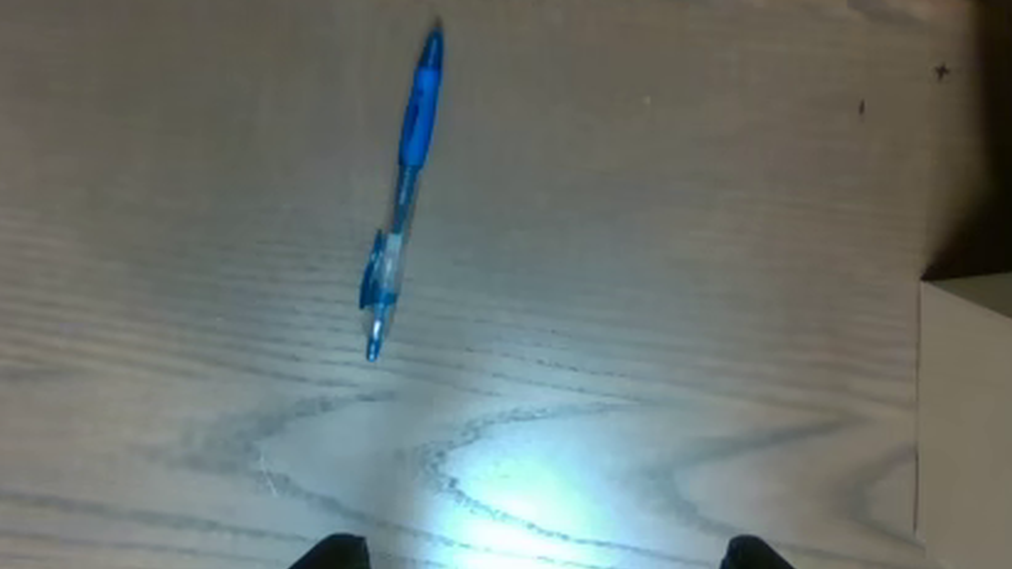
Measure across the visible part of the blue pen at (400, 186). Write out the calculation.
Real size ≈ 14.3 cm
Opposite edges: (366, 352), (434, 26)
Apparent size = √((434 − 366)² + (352 − 26)²) = 333 px
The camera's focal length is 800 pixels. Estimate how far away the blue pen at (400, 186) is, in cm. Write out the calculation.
Depth = focal length × real size / apparent size = 800 × 14.3 / 333 = 34.4 cm
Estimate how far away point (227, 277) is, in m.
0.35
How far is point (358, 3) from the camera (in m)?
0.33
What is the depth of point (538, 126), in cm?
34.4
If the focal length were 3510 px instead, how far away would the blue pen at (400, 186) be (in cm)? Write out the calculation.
Depth = focal length × real size / apparent size = 3510 × 14.3 / 333 = 150.7 cm
